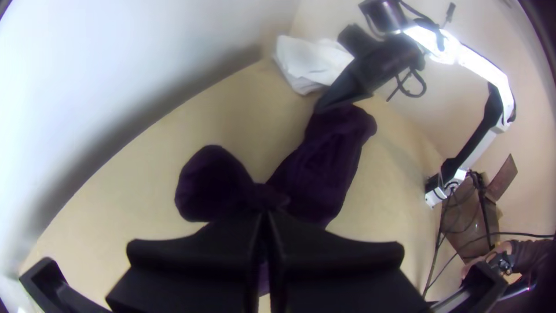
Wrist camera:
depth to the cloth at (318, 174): 36.2 cm
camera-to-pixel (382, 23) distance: 20.3 cm
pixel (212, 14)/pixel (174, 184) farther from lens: pixel (212, 14)
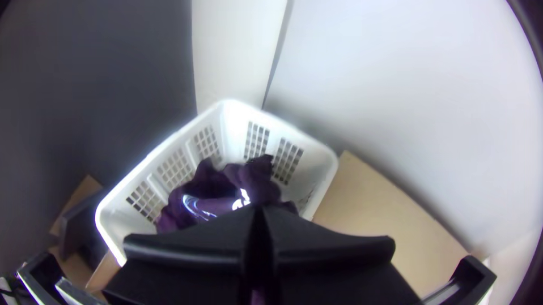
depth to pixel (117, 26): 47.7 cm
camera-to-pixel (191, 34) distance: 91.9 cm
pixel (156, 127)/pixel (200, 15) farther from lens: pixel (156, 127)
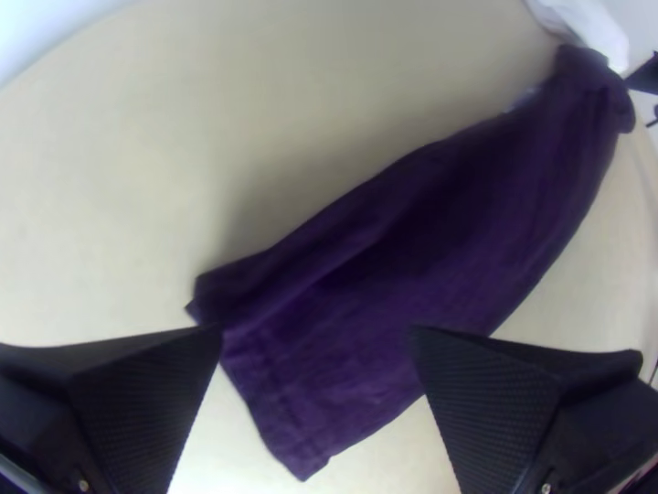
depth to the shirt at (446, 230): 16.9 cm
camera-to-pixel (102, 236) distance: 16.9 cm
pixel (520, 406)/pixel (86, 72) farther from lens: pixel (86, 72)
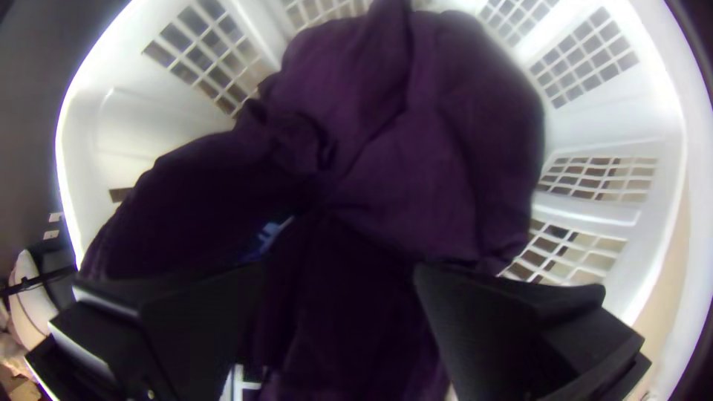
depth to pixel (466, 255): 23.5 cm
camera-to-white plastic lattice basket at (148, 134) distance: 20.1 cm
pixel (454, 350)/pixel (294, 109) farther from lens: pixel (294, 109)
